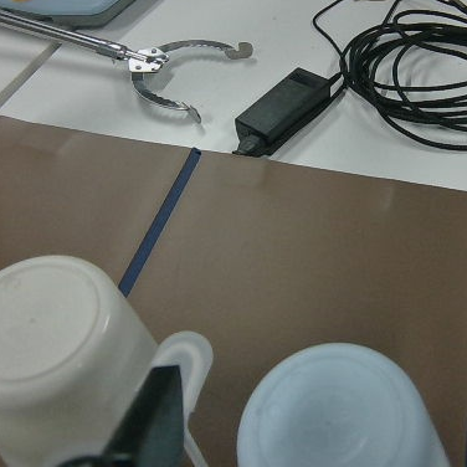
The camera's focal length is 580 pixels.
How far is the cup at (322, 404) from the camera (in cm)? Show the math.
Real size ≈ 5.6 cm
Edge pixels: (246, 404), (424, 404)
Size in the image = 424 - 246 = 178 px
Depth = focal length · real size / size in the image = 580 · 5.6 / 178 = 18.2 cm
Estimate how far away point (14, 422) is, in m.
0.185
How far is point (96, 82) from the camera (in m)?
0.682
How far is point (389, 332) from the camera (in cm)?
36.1
